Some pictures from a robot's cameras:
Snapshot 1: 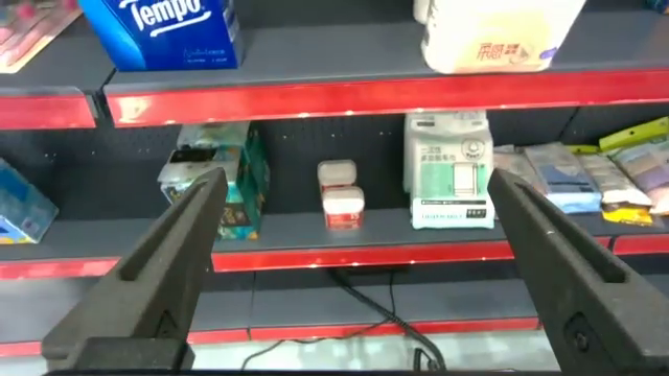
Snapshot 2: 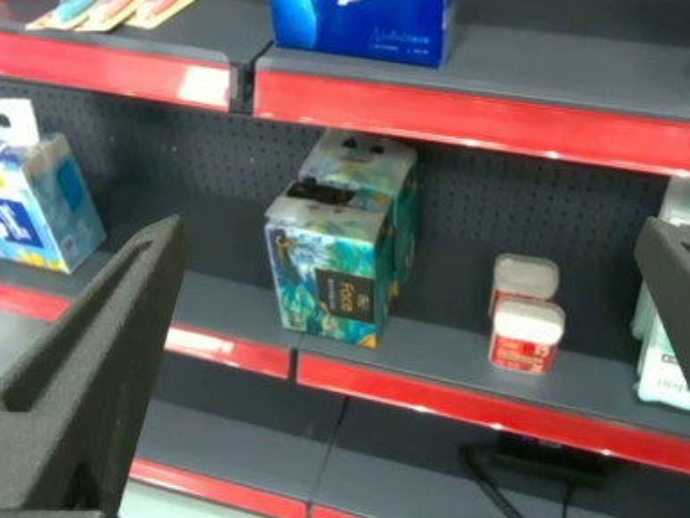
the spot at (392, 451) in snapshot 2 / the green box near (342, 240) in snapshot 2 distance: 512 millimetres
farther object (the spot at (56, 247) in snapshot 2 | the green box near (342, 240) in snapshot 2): the spot at (56, 247) in snapshot 2
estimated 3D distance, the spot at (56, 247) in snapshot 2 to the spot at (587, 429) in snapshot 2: 724 millimetres
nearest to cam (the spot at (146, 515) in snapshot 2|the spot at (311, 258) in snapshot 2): the spot at (311, 258) in snapshot 2
